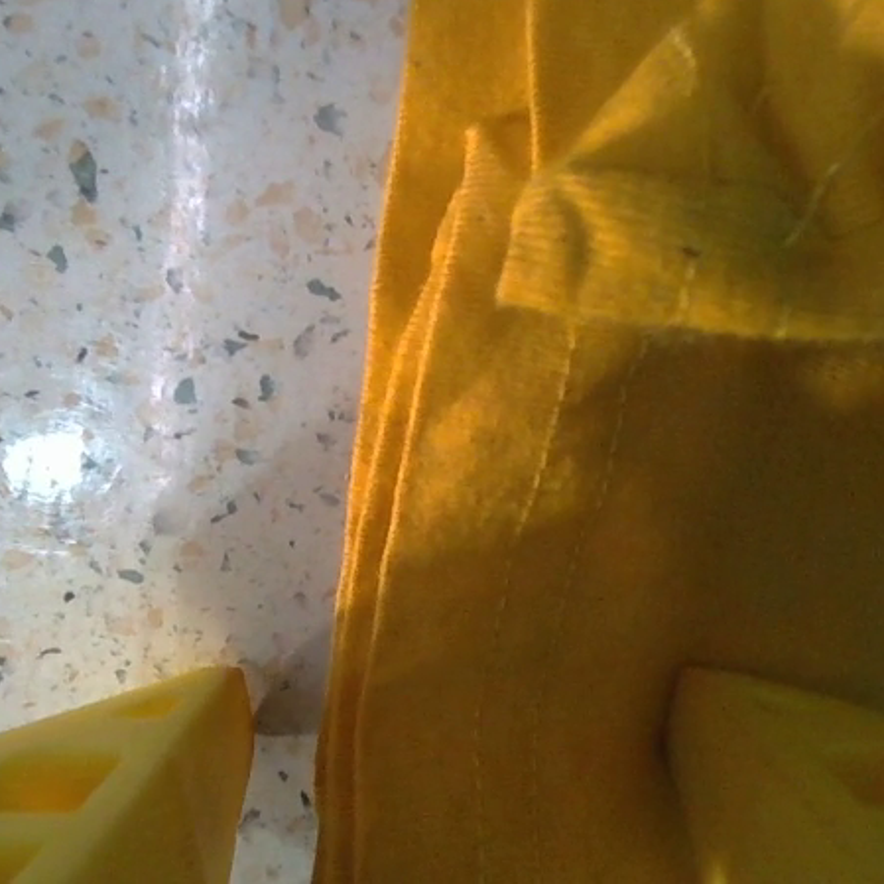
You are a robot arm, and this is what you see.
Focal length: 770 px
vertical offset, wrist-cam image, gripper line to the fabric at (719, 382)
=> Up 4.3 cm.
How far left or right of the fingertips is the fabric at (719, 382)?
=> Right 2.4 cm.
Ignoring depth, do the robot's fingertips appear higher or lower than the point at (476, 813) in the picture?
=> Higher.
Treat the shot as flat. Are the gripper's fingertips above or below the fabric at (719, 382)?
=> Below.
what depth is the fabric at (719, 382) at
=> Roughly 7.3 cm.
